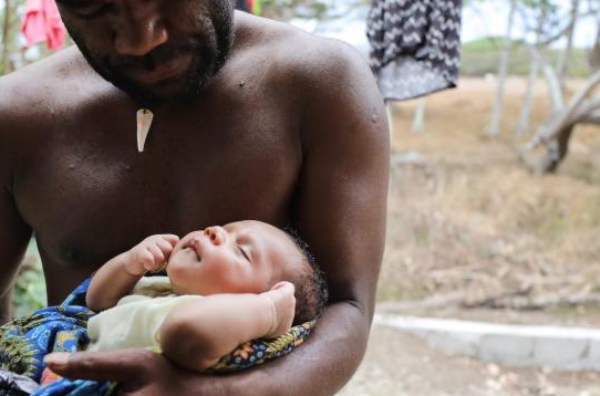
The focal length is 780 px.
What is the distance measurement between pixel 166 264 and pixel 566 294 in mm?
7672

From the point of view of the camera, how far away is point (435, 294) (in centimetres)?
855

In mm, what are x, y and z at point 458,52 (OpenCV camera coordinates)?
(1165, -1070, 5883)

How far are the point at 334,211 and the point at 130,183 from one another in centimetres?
39

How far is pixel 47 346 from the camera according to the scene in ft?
4.04

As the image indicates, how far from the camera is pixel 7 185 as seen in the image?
1.49m

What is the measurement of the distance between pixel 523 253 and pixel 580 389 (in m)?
3.30

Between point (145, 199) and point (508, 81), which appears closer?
point (145, 199)

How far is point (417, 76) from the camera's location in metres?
5.69

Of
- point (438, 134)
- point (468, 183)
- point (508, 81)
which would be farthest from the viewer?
point (508, 81)

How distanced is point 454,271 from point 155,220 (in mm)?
7704

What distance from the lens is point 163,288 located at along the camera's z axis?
137cm

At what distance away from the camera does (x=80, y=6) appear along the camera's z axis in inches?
47.6

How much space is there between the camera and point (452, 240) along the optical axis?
9.51 metres

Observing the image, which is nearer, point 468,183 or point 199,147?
point 199,147

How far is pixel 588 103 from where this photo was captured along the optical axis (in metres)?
10.9

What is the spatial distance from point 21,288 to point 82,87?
353 centimetres

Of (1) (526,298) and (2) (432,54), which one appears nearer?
(2) (432,54)

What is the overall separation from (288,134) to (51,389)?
2.06ft

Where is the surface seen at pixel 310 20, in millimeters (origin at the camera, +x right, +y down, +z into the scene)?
(155, -2810, 12511)

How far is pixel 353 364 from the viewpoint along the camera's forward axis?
128 centimetres

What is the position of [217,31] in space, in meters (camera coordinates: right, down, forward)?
(-0.14, -0.28, 1.33)

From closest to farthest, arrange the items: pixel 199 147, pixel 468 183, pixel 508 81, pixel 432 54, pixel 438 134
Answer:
pixel 199 147
pixel 432 54
pixel 468 183
pixel 438 134
pixel 508 81
